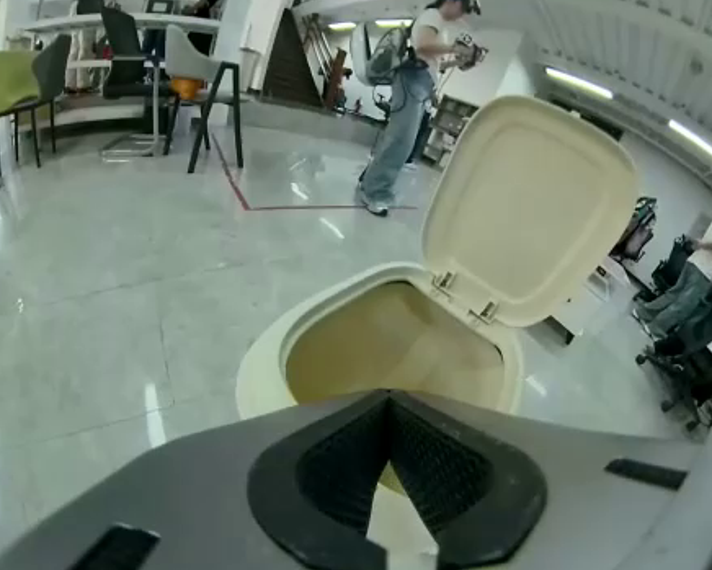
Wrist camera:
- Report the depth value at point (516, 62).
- ~271.7 centimetres
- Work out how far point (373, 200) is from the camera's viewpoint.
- ~150.7 centimetres
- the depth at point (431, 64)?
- ~113.3 centimetres
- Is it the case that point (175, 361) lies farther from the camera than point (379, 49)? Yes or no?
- No
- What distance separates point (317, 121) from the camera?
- ~303.8 centimetres
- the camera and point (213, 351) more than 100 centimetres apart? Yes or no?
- No
